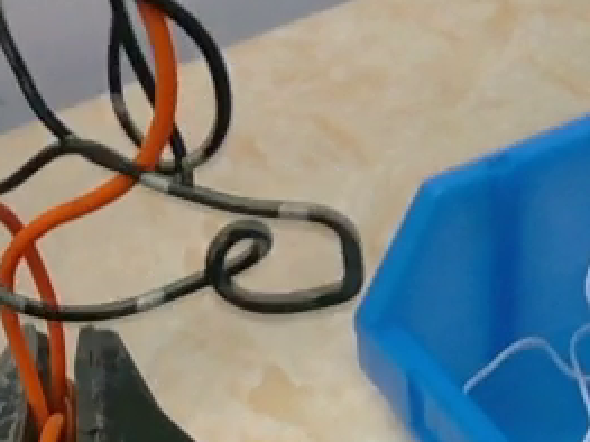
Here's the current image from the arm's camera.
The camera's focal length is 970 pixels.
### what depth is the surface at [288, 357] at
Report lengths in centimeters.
48.8 cm.

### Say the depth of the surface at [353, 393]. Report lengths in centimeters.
46.7 cm.

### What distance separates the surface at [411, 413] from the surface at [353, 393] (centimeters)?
6.2 cm.

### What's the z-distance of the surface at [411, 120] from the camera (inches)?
25.2 in.

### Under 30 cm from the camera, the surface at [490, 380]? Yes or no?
No.

